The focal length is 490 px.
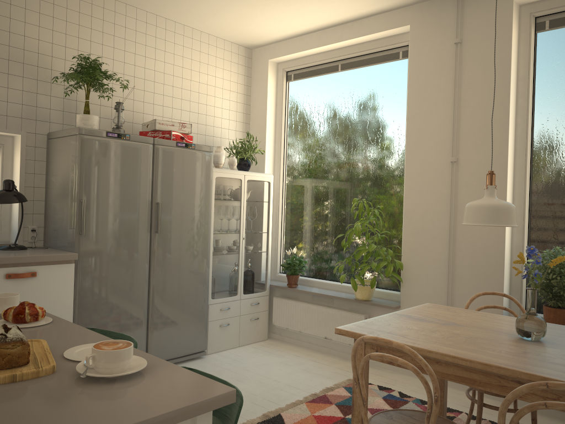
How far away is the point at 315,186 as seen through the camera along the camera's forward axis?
4692mm

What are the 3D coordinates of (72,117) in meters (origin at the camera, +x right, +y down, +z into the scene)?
(-1.59, -0.69, 3.70)

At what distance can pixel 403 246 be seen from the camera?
3.87 metres

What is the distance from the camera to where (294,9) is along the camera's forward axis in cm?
400

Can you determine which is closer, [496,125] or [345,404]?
[345,404]

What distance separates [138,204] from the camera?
3556mm

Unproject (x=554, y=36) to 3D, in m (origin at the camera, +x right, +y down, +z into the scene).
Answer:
(1.85, -1.17, 3.33)

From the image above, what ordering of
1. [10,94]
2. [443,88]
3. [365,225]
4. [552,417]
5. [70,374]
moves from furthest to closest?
[365,225]
[443,88]
[10,94]
[552,417]
[70,374]

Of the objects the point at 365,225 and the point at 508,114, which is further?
the point at 365,225

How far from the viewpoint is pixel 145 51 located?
4155 millimetres

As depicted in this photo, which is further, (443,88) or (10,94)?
(443,88)

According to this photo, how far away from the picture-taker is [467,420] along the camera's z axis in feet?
9.04

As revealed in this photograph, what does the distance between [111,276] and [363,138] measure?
239 cm

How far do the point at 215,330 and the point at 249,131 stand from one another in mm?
2059

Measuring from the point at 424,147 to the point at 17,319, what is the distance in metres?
3.04

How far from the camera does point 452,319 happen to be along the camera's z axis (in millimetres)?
2358

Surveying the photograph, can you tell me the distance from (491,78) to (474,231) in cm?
108

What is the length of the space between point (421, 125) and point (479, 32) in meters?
0.75

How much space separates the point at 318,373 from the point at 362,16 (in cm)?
293

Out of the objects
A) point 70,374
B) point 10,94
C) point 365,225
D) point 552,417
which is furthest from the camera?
point 365,225

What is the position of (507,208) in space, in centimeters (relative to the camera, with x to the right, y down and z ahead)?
(94, 0, 204)

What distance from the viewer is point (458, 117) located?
141 inches

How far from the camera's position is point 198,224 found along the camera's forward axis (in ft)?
13.0
